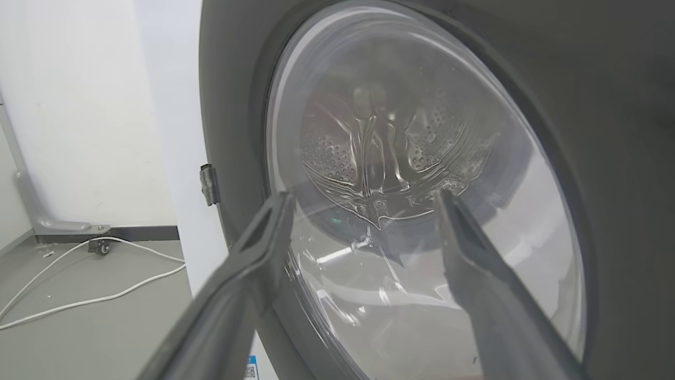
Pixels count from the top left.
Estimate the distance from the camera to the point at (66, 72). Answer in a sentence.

It's roughly 97.9cm from the lens.

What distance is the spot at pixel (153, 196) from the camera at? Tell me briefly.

Around 113.4cm.

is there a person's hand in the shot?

No, no hand visible.

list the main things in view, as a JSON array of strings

["washing machine door", "gripper fingers", "white cable", "white wall", "grey floor"]

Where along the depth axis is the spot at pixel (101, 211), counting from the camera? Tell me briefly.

About 115.2cm.

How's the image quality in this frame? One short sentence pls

It's evenly lit but a bit soft, with some reflections on the glass.

